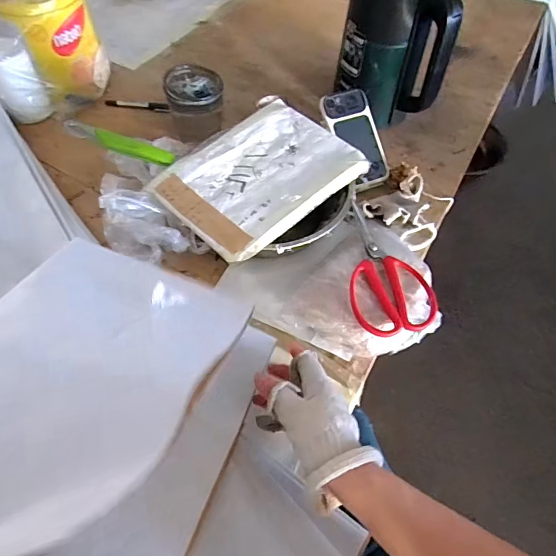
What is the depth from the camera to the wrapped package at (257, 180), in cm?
53.8
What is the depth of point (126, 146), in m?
0.511
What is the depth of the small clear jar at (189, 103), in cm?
63.3
